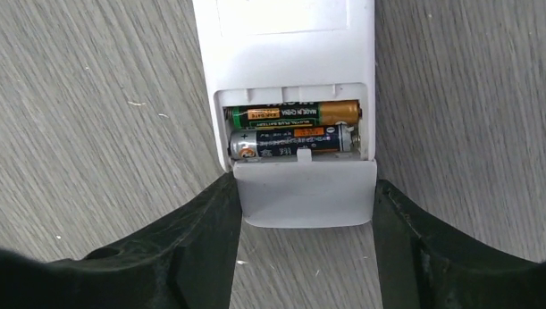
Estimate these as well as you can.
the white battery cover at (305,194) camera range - 14 cm
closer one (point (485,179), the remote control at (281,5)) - the remote control at (281,5)
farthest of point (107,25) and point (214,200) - point (107,25)
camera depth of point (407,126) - 14 cm
